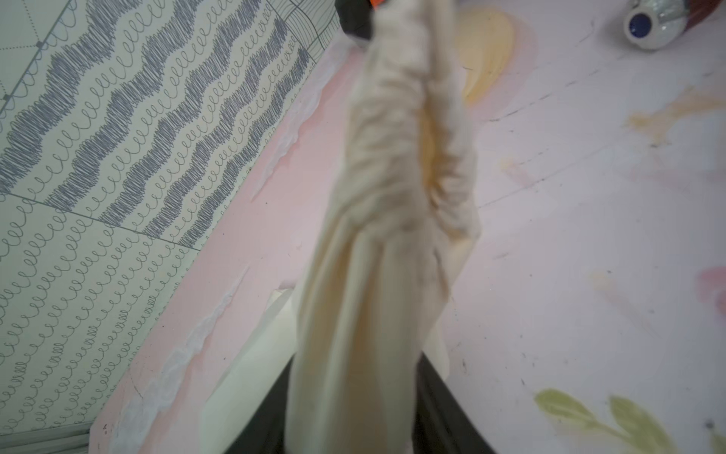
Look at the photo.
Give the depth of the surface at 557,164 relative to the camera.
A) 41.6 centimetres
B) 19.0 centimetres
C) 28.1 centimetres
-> B) 19.0 centimetres
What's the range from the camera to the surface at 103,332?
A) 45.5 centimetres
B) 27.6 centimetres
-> A) 45.5 centimetres
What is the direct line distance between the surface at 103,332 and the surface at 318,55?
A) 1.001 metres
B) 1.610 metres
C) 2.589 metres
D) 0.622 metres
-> D) 0.622 metres
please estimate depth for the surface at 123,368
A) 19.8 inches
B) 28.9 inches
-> A) 19.8 inches
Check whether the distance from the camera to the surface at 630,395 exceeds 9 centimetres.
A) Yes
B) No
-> A) Yes
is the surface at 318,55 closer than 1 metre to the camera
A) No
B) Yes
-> B) Yes
